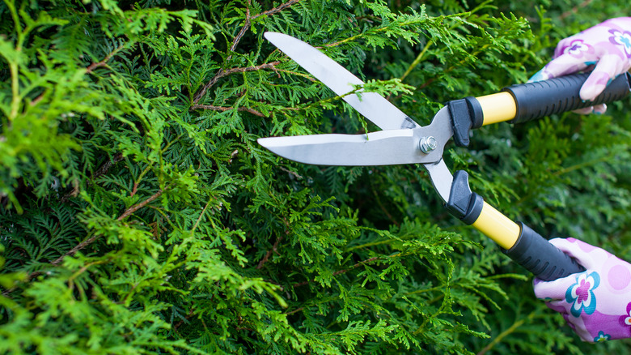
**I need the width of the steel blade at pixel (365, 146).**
about 33 mm

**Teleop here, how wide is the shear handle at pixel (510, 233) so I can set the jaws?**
about 37 mm

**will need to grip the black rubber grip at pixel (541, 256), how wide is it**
about 43 mm

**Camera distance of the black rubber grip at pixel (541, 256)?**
about 633 mm

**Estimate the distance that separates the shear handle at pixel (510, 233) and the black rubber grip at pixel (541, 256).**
about 50 mm

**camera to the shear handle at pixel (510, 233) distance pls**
about 628 mm

